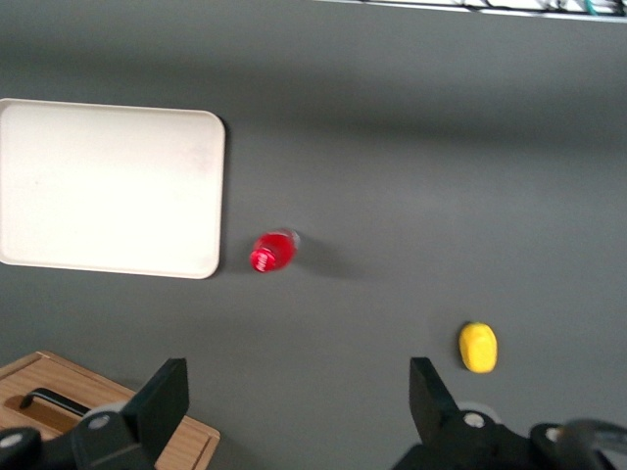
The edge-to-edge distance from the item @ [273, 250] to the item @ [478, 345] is 29.1 centimeters.
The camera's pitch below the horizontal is 85 deg.
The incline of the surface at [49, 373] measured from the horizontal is 90 deg.
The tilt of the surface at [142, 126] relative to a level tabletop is 1 deg.
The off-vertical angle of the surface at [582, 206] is 90 deg.
